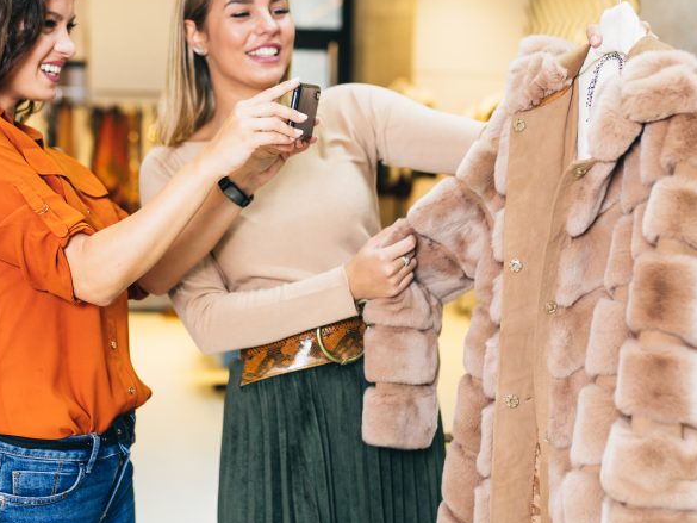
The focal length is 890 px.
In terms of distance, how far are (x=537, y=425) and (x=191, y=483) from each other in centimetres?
289

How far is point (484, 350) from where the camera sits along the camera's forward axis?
1472 mm

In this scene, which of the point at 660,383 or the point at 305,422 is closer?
the point at 660,383

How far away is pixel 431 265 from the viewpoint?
1.59 m

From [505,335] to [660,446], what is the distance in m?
0.31

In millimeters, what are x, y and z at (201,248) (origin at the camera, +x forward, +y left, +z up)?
(1621, 269, 24)

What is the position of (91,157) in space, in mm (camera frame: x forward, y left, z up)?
(7181, 2117, 852)

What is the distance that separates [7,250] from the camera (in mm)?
1243

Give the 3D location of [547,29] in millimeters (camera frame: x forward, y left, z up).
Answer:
(7725, -1720, 2015)

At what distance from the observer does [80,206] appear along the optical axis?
4.67 feet

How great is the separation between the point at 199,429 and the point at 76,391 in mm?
3292

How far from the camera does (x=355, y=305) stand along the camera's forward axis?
63.0 inches

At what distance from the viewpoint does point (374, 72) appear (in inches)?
304

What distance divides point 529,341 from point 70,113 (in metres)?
6.47

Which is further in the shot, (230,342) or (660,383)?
(230,342)

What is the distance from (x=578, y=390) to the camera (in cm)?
131

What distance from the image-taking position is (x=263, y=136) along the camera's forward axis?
1.34 meters

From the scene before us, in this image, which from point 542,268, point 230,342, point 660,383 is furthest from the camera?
point 230,342

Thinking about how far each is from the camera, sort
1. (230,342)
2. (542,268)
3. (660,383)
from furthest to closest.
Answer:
1. (230,342)
2. (542,268)
3. (660,383)

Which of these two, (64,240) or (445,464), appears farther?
(445,464)

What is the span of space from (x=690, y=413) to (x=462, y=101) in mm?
7050

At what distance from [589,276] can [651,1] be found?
3127mm

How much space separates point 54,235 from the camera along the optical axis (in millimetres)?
1242
